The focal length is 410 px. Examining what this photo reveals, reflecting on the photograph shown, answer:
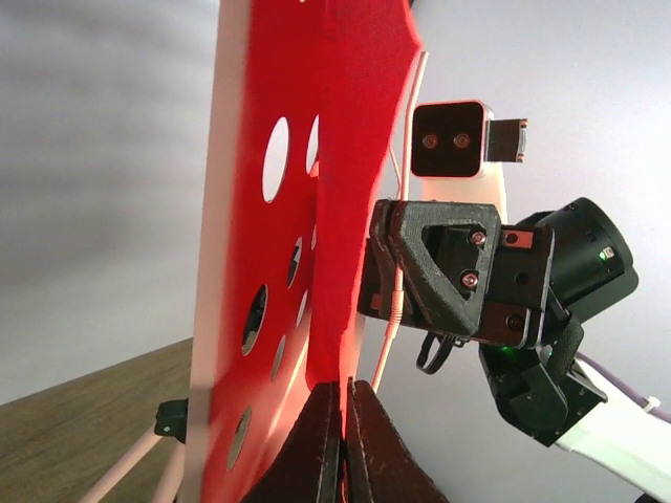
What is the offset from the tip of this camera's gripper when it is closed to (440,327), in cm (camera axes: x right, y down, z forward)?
(4.7, -0.1, 9.7)

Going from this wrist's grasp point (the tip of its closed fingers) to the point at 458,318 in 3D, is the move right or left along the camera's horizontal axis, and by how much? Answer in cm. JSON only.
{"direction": "right", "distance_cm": 5.2}

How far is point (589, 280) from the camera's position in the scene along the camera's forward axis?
0.266m

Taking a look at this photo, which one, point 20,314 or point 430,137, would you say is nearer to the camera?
point 430,137

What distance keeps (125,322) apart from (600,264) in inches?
27.76

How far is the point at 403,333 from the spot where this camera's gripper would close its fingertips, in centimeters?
78.8

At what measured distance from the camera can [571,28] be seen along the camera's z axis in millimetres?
658

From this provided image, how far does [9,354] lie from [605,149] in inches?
36.87

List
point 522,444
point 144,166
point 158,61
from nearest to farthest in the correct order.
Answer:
1. point 158,61
2. point 144,166
3. point 522,444

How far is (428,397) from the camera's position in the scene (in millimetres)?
842

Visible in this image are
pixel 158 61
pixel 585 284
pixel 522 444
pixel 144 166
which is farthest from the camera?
pixel 522 444

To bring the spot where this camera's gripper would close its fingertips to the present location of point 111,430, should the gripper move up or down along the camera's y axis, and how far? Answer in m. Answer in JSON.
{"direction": "down", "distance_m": 0.236}

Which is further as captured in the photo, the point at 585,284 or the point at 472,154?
the point at 585,284

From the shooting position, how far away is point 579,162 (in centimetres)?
67.1

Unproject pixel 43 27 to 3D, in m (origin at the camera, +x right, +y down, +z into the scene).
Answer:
(-0.292, -0.224, 0.401)

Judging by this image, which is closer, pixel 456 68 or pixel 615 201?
pixel 615 201

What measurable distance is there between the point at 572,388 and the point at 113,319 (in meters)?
0.669

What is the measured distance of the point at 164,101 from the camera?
1.788 feet

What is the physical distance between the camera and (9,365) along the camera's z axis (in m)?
0.568

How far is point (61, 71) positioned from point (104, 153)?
108 millimetres

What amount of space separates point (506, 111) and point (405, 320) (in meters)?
0.639

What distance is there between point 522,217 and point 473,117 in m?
0.557

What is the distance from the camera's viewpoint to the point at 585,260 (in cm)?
26.2

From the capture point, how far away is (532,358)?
27.9 centimetres

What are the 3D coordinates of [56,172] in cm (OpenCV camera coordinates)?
(-33.6, -9.8, 48.0)

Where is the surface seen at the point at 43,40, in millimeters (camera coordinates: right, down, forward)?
(-295, -214, 405)

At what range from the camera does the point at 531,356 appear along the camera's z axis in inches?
11.05
